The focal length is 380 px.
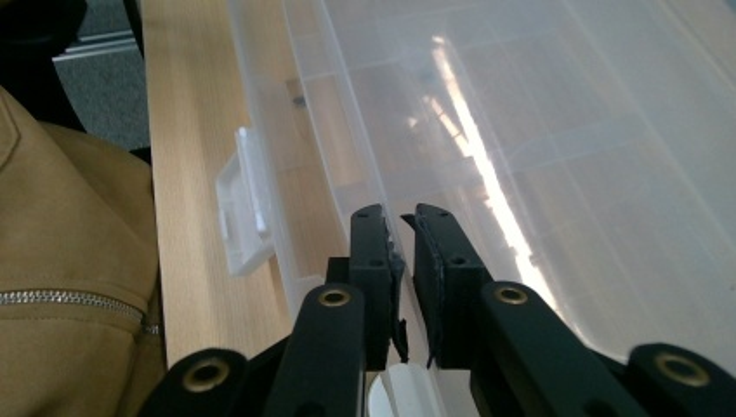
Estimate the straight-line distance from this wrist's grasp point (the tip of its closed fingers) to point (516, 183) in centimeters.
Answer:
14.9

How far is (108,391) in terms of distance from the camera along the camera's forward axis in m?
0.22

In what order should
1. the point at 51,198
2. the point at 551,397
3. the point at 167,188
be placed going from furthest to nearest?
the point at 167,188, the point at 51,198, the point at 551,397

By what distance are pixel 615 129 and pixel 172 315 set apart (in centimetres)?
31.4

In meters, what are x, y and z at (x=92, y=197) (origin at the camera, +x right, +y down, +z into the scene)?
(-0.180, -0.007, 0.246)

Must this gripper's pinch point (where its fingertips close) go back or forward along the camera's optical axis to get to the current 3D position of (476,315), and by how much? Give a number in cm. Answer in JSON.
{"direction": "back", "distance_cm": 3.8}

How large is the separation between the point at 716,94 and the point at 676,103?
0.02 m

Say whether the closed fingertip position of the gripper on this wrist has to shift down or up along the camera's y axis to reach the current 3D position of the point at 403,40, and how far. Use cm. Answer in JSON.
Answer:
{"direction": "up", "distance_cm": 12.3}

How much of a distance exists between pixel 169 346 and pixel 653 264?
0.30 meters

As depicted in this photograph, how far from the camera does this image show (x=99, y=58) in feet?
3.74

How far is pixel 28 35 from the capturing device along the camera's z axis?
0.984 feet

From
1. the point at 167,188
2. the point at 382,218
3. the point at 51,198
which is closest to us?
the point at 382,218

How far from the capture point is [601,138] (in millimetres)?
234

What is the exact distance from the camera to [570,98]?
24.2 cm

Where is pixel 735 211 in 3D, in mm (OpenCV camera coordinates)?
(208, 1, 212)

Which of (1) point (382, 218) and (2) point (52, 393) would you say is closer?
(1) point (382, 218)

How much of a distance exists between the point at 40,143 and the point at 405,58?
0.24 m

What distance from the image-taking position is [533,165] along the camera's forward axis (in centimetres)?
23.4

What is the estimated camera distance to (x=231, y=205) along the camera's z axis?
0.23 m

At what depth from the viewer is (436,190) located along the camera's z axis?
0.758 feet

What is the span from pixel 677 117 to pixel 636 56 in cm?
4.8

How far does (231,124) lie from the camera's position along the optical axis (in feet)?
1.07

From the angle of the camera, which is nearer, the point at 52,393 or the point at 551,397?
the point at 551,397

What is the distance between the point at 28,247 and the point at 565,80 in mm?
338

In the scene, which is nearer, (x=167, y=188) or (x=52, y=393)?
(x=52, y=393)

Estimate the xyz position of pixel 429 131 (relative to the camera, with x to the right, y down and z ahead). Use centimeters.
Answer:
(4.0, -5.0, 24.4)

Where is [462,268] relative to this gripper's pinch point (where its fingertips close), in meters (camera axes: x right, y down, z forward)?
(0.011, 0.006, -0.034)
